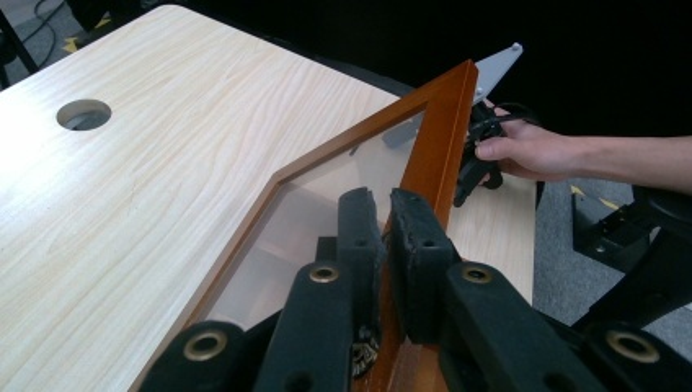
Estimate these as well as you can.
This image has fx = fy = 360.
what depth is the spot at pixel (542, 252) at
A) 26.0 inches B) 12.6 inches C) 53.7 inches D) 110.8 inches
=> C
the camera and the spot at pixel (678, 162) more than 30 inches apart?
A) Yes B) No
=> B
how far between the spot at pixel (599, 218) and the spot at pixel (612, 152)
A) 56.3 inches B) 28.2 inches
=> A
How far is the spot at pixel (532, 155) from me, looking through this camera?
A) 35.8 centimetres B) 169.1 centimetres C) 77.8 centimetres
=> A
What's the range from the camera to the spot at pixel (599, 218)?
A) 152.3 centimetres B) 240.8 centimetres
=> A
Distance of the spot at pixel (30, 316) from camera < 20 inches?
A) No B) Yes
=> B
